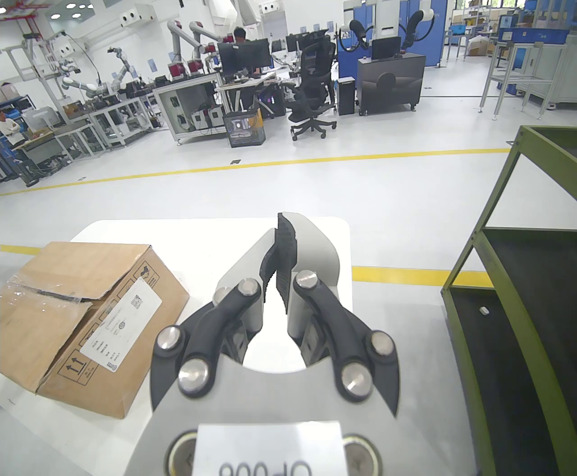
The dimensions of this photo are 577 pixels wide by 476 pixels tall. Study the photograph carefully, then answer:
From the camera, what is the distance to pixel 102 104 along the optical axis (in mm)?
3237

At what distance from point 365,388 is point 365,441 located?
0.011 metres

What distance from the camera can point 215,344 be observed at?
0.064 m

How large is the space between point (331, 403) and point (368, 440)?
0.035 feet

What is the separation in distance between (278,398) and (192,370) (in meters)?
0.024

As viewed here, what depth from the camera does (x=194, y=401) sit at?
0.169ft

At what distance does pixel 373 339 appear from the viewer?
0.067m

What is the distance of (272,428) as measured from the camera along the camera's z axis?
0.147 ft

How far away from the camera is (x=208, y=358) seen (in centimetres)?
5.9

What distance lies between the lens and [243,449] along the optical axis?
0.042m

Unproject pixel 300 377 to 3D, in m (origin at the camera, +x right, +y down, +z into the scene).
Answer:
(0.006, 0.041, 0.057)

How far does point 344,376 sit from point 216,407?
0.033m

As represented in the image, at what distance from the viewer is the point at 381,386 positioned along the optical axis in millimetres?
57

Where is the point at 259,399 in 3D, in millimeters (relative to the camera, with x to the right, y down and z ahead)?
(-5, 43, 52)

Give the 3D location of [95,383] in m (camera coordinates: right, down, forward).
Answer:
(-0.198, 0.168, 0.212)

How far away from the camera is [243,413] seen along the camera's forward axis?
0.050 metres
